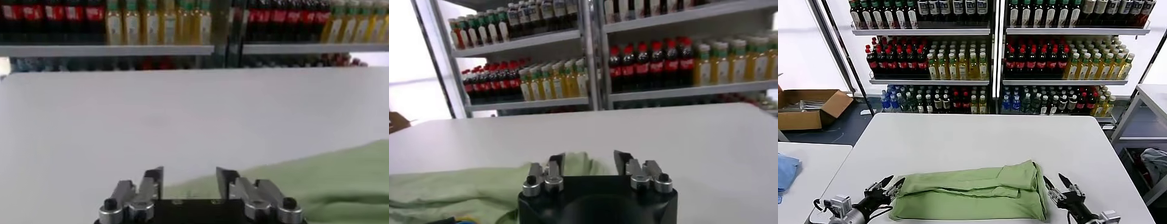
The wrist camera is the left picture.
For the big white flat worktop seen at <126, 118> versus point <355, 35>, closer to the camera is the big white flat worktop seen at <126, 118>.
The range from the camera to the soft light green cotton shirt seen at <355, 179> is 0.340 m.
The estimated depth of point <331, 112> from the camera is 0.523 m.
